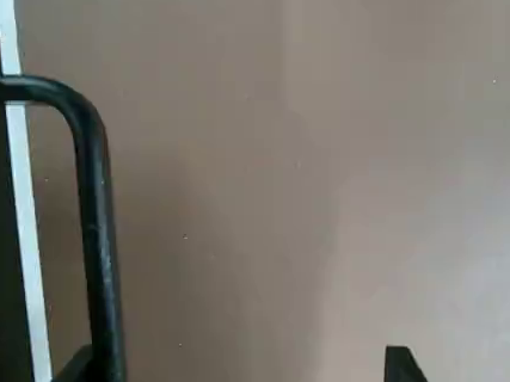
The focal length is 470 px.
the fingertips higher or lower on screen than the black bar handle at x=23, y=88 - lower
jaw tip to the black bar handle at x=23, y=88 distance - 0.11 m
